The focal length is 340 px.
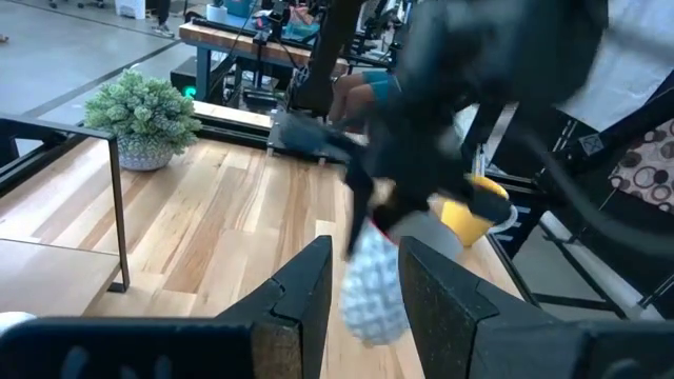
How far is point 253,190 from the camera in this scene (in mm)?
577

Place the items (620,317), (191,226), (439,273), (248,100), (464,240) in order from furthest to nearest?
1. (248,100)
2. (620,317)
3. (464,240)
4. (191,226)
5. (439,273)

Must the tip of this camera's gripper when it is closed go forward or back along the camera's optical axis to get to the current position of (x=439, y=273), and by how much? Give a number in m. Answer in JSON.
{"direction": "back", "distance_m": 0.031}

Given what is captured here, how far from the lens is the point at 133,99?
47.8cm

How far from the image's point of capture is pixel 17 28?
3427 millimetres

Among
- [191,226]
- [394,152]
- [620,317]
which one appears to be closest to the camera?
[394,152]

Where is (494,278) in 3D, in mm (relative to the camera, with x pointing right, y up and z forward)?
(241, -134, 528)

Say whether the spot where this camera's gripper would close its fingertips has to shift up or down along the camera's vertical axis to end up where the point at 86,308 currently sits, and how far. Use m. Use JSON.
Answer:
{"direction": "down", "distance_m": 0.082}

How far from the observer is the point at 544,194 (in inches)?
31.68

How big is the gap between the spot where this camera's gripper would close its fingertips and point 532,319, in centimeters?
5.6

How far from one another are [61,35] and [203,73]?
3025mm

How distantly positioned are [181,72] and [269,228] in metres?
1.980

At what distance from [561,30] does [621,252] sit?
2.640 metres

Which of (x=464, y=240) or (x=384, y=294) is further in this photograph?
(x=464, y=240)

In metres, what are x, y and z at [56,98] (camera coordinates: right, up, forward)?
(-2.042, 0.677, 2.434)

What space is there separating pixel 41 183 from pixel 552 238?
2921 millimetres

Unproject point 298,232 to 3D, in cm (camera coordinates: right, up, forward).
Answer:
(-6.1, -6.0, 51.3)

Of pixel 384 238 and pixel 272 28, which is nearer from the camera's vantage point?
pixel 384 238

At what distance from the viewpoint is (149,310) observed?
35.1 cm

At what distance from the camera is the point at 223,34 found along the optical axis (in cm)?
159.5

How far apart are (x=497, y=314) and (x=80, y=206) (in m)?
0.538

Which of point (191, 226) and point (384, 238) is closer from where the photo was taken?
point (384, 238)

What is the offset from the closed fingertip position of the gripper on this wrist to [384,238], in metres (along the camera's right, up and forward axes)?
(0.024, -0.016, 0.147)

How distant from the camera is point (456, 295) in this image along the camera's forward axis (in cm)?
6.8

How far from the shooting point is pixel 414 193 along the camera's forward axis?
24.2 centimetres

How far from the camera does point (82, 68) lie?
295.7 cm

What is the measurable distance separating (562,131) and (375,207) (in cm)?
289.3
